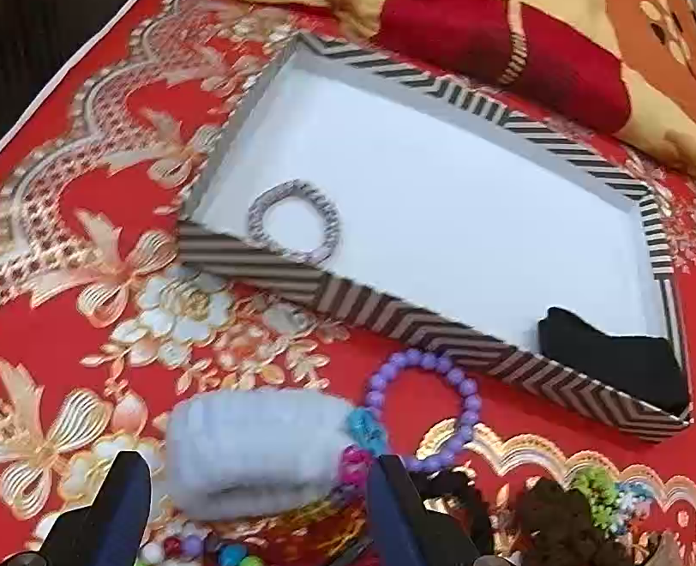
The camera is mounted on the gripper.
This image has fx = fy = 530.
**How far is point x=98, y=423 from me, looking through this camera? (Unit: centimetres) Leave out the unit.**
21.7

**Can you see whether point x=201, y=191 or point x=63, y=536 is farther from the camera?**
point x=201, y=191

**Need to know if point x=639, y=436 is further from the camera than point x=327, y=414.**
Yes.

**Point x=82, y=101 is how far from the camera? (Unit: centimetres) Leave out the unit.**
33.5

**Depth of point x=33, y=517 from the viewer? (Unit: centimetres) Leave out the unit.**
18.4

